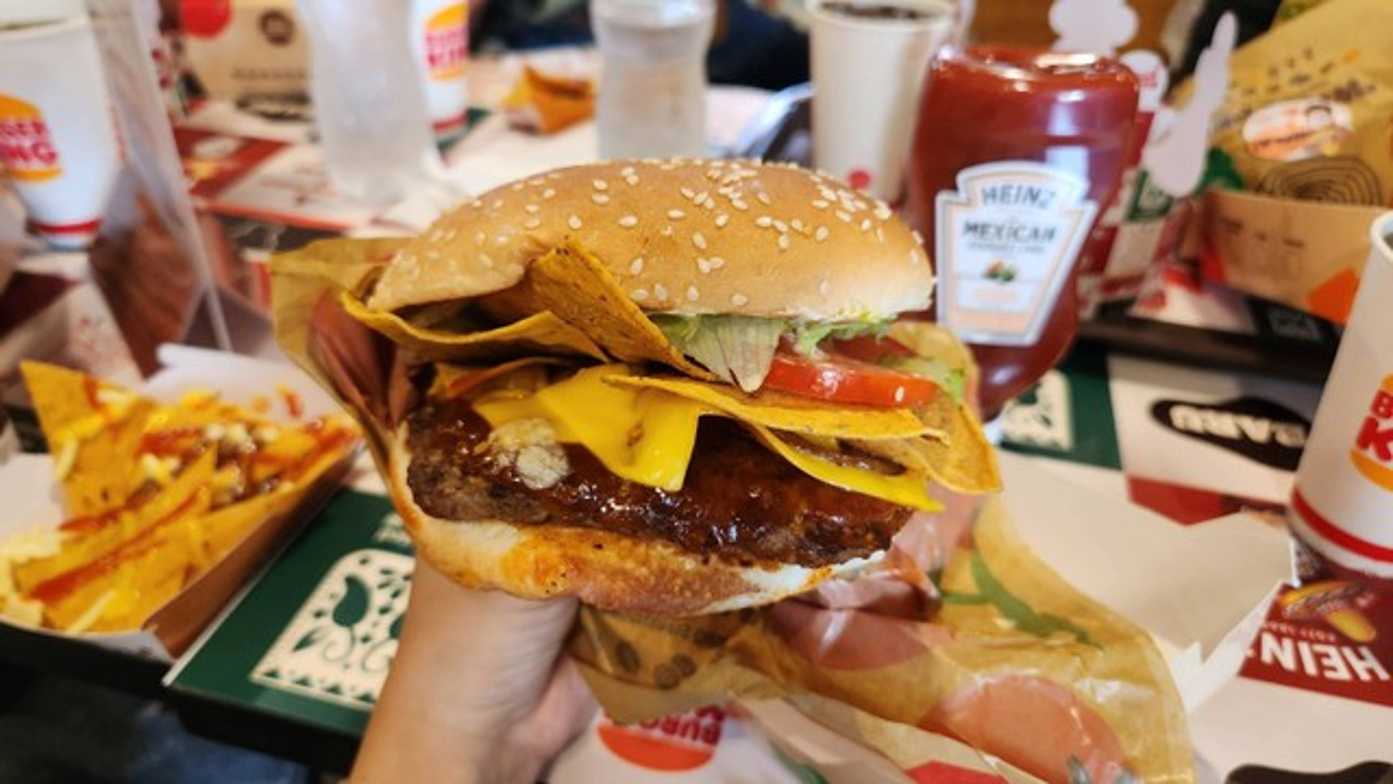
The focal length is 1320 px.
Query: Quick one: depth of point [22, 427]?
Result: ~369 millimetres
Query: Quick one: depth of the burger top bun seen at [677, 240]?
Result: ~286 millimetres
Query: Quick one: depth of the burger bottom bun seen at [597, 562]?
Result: ~285 millimetres
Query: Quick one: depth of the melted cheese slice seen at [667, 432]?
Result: ~277 millimetres
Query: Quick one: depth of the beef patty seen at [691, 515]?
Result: ~282 millimetres
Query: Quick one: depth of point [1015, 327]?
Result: ~389 millimetres
